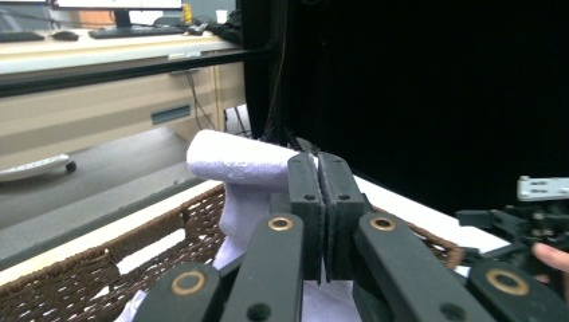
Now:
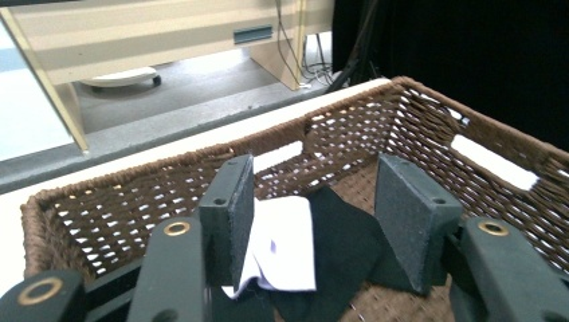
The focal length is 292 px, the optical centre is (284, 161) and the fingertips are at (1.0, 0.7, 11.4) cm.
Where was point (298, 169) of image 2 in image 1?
[184, 254]
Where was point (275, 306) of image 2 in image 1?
out of view
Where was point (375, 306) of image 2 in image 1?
out of view
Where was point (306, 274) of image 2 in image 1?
out of view
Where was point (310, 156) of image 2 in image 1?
[195, 240]
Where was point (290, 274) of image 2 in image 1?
out of view
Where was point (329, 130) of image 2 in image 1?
[209, 214]
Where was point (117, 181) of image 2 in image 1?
out of view
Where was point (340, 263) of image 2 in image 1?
out of view
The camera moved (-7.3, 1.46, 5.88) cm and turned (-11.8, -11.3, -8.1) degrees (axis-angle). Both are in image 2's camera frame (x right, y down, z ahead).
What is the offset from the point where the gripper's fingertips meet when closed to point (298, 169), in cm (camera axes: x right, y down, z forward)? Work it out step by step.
In image 1: (184, 254)
Lens distortion: small
Corrected for the turn = (184, 254) rotated by (11.8, 11.3, 8.1) degrees = (241, 179)
Disparity in x = 241 - 298 = -57 px
Pixels from centre = 241 - 284 = -43 px
Depth = (focal length * move right - pixels from centre * move ahead) / disparity = (292 * (-7.3) - (-43) * 5.88) / (-57) = (-2131.6 - (-252.84)) / (-57) = -1878.76 / (-57) = 33.0 cm
Right of the camera = (x - centre x) * depth / focal length = (298 - 284) * 33.0 / 292 = 1.6 cm
Down from the camera = (y - centre y) * depth / focal length = (169 - 161) * 33.0 / 292 = 0.9 cm
Offset = (right, down, depth) - fingertips = (1.6, 0.9, 33.0) - (1.0, 0.7, 11.4) = (0.6, 0.2, 21.6) cm
Between the fingers? no
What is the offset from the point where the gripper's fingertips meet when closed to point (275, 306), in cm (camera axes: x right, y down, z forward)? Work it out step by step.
In image 1: out of view, so can't triangulate
Depth ≈ 25.4 cm
Right of the camera = (x - centre x) * depth / focal length = (275 - 284) * 25.4 / 292 = -0.8 cm
Down from the camera = (y - centre y) * depth / focal length = (306 - 161) * 25.4 / 292 = 12.6 cm
Offset = (right, down, depth) - fingertips = (-0.8, 12.6, 25.4) - (1.0, 0.7, 11.4) = (-1.8, 11.9, 14.0) cm
Between the fingers? no
